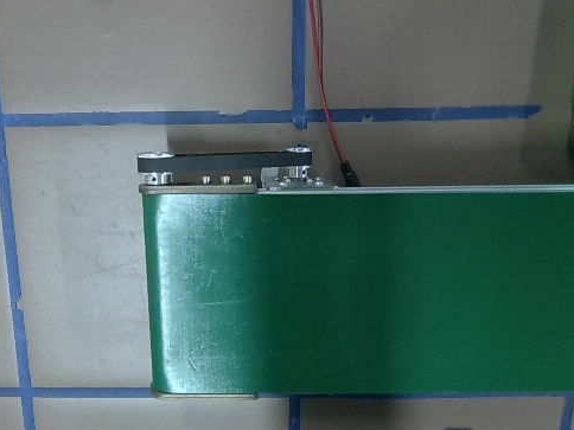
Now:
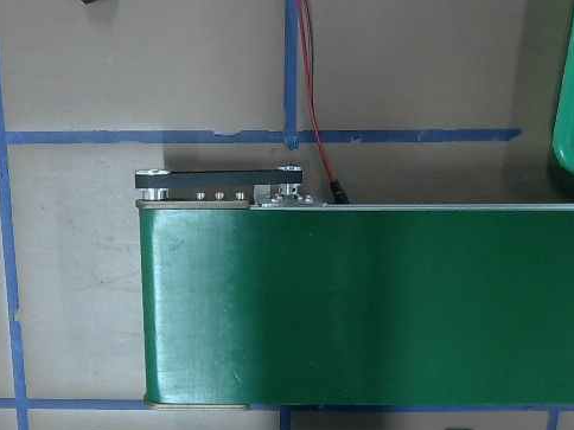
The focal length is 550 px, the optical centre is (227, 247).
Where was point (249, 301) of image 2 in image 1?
[257, 288]
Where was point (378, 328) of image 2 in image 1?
[391, 315]
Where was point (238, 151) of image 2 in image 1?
[245, 131]
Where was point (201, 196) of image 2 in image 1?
[206, 179]
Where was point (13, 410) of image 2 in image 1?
[18, 399]
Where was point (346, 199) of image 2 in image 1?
[358, 181]
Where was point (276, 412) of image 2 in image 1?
[286, 399]
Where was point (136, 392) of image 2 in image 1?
[143, 380]
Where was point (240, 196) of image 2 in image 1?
[247, 179]
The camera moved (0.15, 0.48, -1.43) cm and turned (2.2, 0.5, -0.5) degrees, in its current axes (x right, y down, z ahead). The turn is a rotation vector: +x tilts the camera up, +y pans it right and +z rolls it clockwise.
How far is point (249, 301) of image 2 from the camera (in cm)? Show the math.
Match in image 1: (257, 288)
Lens distortion: small
Without the rotation = (257, 288) rotated by (-2.2, -0.5, 0.5) degrees = (252, 310)
Shift in y = 310 - 301 = 9 px, too small to triangulate
Depth ≈ 40.2 cm
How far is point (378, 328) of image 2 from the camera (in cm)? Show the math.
Match in image 1: (391, 315)
Lens distortion: small
Without the rotation = (391, 315) rotated by (-2.2, -0.5, 0.5) degrees = (386, 338)
Shift in y = 338 - 328 = 10 px
Pixels from centre = 338 - 247 = 91 px
Depth = (focal length · move down - pixels from centre · move ahead) / shift = (550 · 0.48 - 91 · (-1.43)) / 10 = (264 - (-130.13)) / 10 = 394.13 / 10 = 39.4 cm
